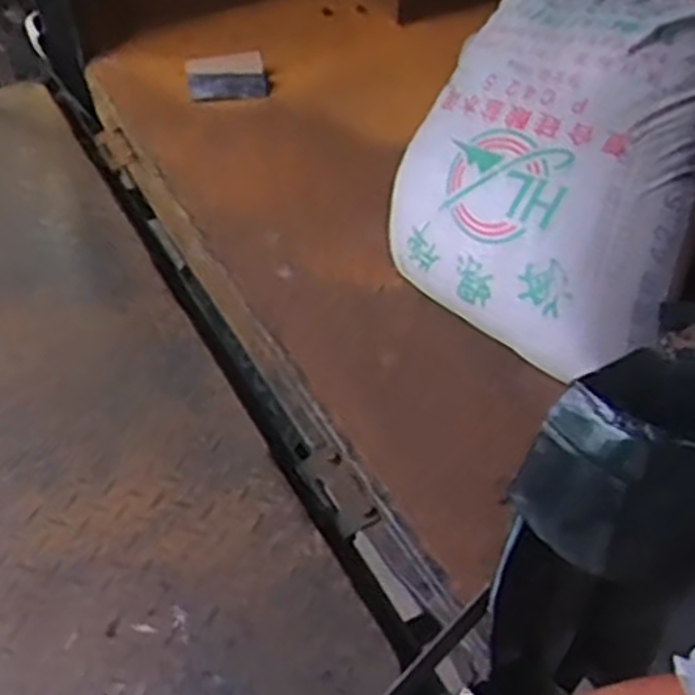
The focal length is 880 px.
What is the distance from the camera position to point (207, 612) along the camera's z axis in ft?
2.875

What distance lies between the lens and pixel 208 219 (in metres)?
1.406

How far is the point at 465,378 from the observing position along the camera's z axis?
1164 millimetres

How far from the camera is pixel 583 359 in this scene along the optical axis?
1074 mm

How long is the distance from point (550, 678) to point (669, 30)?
87.7 centimetres

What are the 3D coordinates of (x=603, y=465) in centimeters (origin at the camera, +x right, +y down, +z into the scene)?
(13.8, 6.4, 47.7)

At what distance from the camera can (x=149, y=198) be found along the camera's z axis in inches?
59.27

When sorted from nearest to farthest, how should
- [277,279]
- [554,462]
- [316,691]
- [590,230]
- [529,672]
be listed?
[554,462]
[529,672]
[316,691]
[590,230]
[277,279]

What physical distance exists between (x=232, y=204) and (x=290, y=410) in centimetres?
48.2

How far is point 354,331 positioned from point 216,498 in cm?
33.7

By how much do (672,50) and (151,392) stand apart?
0.816 m

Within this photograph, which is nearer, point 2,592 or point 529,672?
point 529,672

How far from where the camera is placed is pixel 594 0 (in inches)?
53.60

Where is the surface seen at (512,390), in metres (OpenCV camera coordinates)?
(0.213, 0.055, 1.140)

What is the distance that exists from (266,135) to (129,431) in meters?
0.696

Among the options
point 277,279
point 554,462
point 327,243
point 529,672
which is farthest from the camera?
point 327,243

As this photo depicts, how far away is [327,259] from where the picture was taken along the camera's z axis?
1.467 meters

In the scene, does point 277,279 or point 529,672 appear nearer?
point 529,672

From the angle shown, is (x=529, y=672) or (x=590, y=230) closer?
(x=529, y=672)

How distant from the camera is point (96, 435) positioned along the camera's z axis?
3.496ft

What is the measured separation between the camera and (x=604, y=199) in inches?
42.57

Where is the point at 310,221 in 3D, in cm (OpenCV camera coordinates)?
(-6.2, -21.3, 149.3)

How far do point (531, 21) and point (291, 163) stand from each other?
45.8 cm
